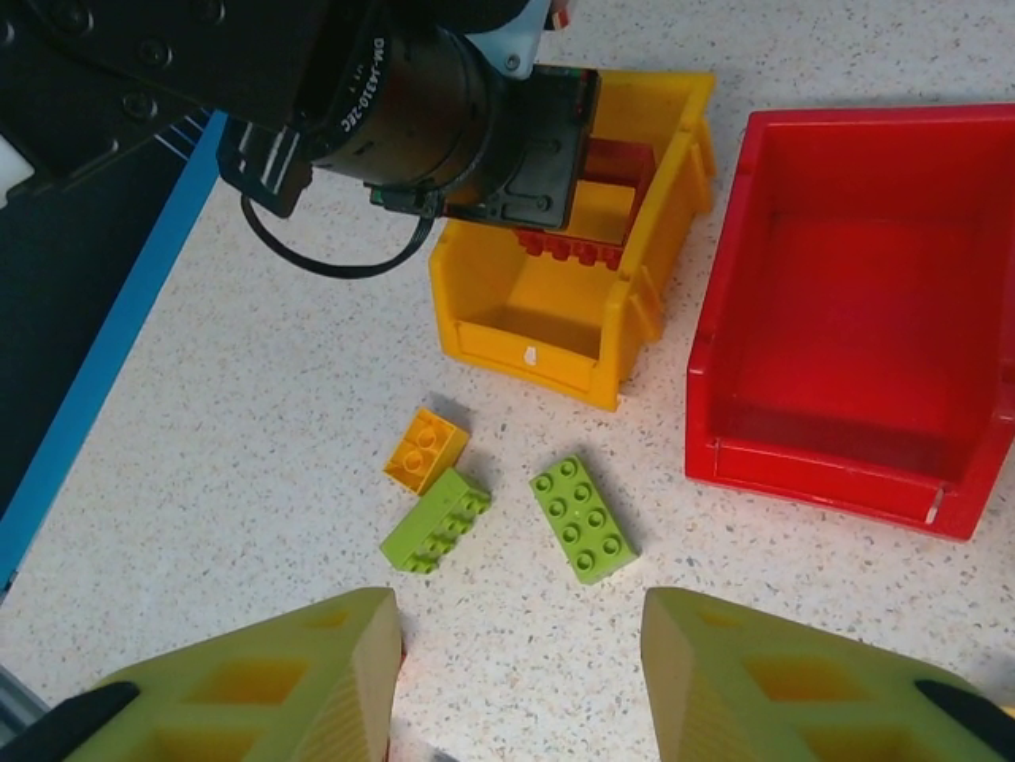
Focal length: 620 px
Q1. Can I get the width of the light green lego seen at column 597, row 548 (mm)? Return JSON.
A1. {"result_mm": 30}

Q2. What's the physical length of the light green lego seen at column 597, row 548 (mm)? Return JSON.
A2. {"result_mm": 64}

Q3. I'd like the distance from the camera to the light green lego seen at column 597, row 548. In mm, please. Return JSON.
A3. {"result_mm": 324}

